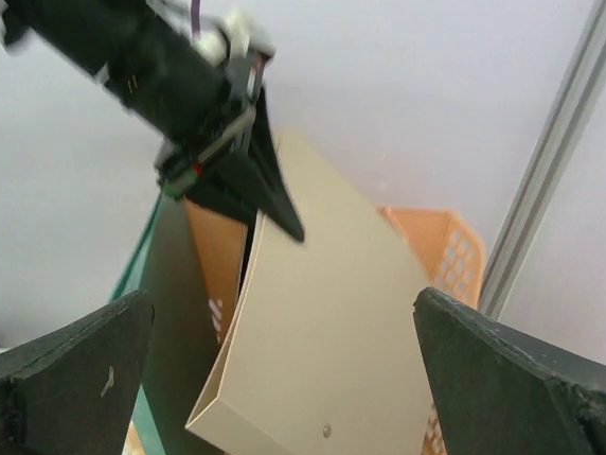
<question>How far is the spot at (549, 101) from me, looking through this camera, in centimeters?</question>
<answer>Looks like 55.3 centimetres.</answer>
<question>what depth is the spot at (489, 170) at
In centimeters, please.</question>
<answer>It's about 59.0 centimetres away.</answer>
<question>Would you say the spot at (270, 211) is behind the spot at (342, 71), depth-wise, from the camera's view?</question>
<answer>no</answer>
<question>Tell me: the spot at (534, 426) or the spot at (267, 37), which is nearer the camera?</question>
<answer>The spot at (534, 426).</answer>
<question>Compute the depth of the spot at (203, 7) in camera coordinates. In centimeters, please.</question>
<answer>47.7 centimetres, roughly.</answer>
